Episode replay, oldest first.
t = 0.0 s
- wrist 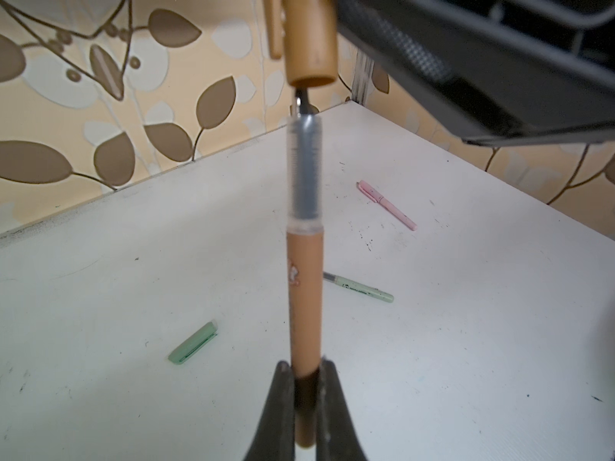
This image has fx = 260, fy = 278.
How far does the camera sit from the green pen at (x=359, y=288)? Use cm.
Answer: 36.5cm
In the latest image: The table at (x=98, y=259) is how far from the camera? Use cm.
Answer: 39.4cm
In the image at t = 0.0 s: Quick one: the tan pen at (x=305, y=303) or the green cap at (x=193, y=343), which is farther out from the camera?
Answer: the green cap
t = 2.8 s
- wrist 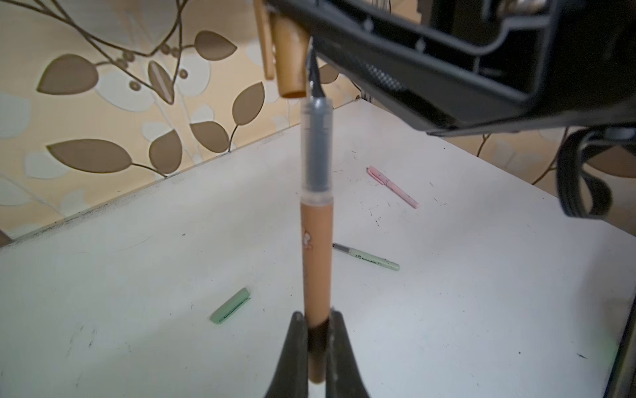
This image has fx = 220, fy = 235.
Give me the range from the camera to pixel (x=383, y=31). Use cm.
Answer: 6.1cm
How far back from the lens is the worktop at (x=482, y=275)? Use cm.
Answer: 35.1cm
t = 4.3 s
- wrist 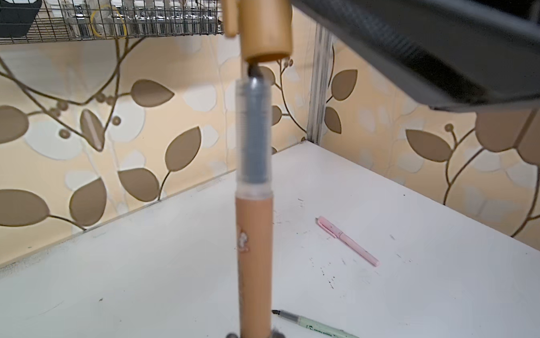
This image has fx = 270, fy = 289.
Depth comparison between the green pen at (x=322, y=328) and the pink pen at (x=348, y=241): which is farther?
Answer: the pink pen
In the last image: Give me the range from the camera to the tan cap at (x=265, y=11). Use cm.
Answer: 6.2cm
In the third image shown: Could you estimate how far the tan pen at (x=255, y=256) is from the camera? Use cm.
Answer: 7.4cm
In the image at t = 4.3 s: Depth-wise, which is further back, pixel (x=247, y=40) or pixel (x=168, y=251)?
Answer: pixel (x=168, y=251)
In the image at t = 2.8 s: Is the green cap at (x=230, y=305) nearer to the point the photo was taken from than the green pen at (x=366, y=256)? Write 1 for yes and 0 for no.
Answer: 1
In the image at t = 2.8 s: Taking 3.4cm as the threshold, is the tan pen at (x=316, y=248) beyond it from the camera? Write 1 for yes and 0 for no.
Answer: 1
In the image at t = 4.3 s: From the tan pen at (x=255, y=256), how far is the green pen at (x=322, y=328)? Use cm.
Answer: 34.3cm
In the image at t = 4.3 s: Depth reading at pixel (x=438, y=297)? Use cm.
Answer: 40.3cm
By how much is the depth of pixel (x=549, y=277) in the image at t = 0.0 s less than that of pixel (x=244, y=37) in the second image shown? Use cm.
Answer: 10.3cm
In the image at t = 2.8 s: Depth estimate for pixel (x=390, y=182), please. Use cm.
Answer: 48.7cm
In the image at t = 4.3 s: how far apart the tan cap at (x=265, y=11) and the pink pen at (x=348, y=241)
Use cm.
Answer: 48.0cm
